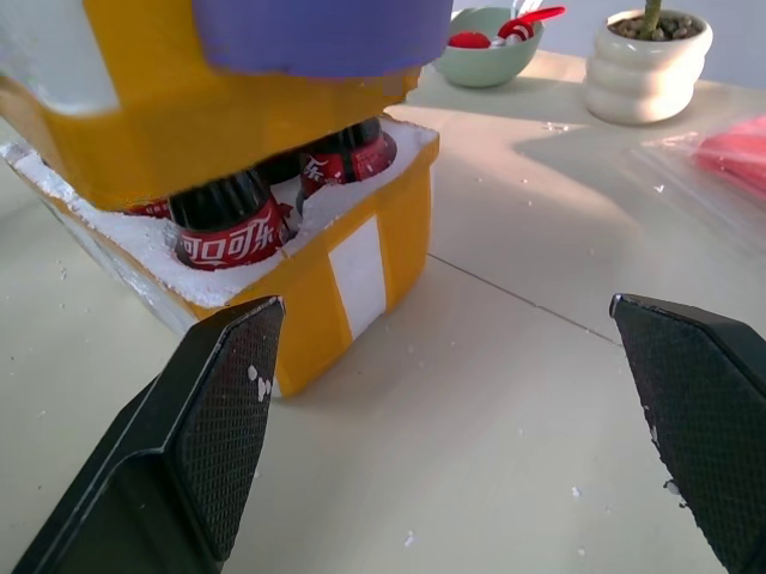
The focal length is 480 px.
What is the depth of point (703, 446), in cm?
7.2
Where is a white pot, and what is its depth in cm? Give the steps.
Position in the image: (646, 60)
Endpoints: (591, 58), (698, 76)
Span in pixels = sqrt((698 - 591)^2 + (76 - 58)^2) = 109 px
True span: about 9.4 cm
Depth = focal length * true span / span in pixels = 480 * 9.4 / 109 = 41.4 cm
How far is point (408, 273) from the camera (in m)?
0.308
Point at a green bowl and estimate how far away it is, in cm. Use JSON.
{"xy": [492, 54], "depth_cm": 49.1}
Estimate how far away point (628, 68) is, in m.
0.417
